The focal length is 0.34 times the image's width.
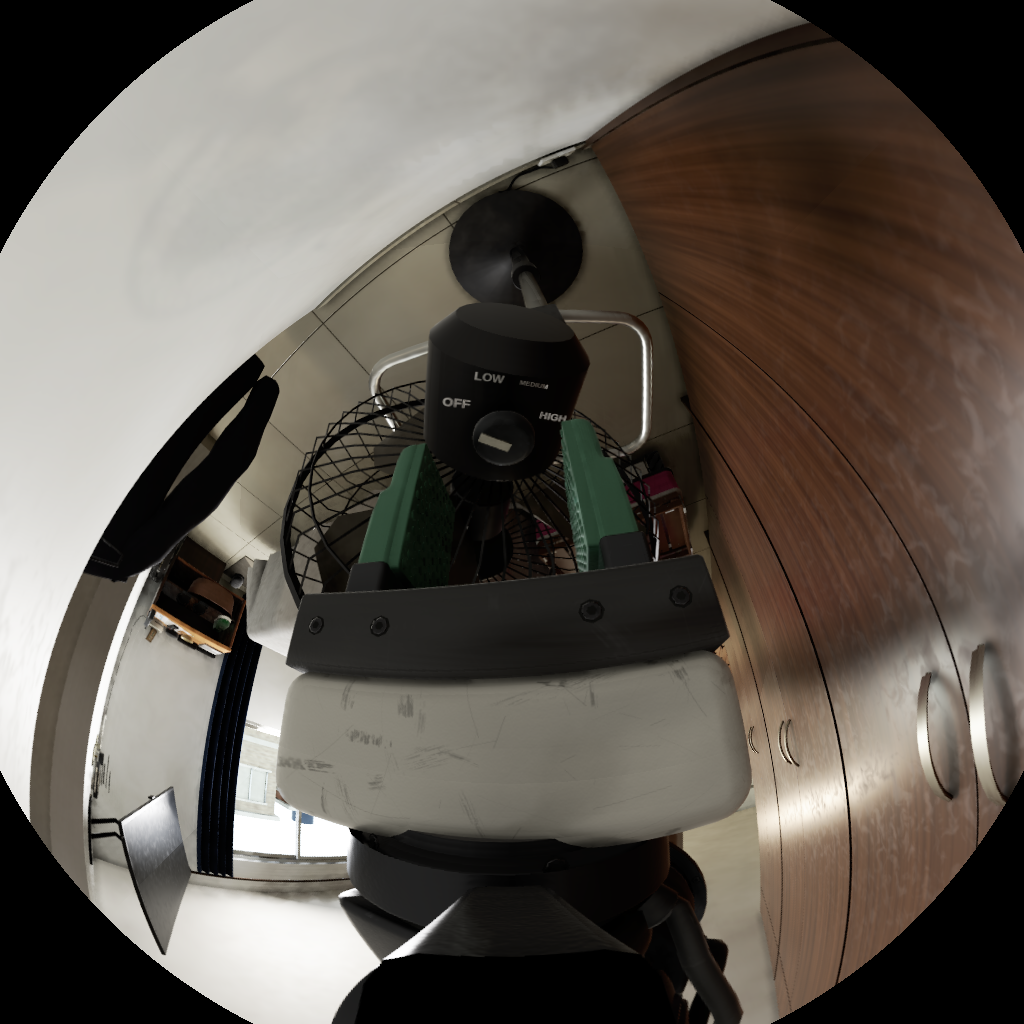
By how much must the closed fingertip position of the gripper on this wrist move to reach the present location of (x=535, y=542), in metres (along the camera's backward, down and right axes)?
(-1.212, 0.135, 0.095)

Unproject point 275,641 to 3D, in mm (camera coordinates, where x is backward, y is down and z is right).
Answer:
(-1281, 608, -1110)

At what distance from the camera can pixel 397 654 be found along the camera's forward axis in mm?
62

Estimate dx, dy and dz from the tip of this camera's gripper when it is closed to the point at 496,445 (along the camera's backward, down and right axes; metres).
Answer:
(-0.008, -0.011, -0.002)

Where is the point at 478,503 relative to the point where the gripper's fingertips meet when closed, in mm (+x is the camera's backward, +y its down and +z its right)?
(-94, 10, -18)

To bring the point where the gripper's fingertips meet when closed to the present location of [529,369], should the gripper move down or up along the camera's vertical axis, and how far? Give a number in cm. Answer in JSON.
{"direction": "up", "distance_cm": 4.4}

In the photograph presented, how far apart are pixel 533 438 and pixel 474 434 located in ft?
0.079

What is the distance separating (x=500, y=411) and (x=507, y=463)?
0.024 meters

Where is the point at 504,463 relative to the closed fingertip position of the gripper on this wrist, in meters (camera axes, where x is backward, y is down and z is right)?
(-0.017, -0.005, 0.001)

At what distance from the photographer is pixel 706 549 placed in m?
1.742

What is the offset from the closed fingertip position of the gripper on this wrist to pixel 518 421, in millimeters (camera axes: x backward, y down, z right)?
(-2, -20, 6)

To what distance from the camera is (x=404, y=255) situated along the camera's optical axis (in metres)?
0.693

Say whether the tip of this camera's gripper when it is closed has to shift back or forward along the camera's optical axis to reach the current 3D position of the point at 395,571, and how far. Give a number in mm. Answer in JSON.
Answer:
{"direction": "back", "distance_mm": 44}

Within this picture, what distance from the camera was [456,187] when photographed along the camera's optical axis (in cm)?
41.9

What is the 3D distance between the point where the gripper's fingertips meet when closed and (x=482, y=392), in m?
0.038

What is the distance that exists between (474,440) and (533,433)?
2.4cm

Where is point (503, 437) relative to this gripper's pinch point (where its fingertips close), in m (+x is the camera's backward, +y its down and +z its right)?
(-0.006, -0.014, 0.000)

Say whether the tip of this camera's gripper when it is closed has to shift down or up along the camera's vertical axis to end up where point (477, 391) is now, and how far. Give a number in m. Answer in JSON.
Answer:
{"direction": "up", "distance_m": 0.036}

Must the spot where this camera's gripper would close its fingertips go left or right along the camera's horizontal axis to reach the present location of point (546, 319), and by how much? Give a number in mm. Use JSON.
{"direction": "right", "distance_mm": 22}

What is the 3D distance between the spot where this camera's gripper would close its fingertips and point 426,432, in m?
0.074
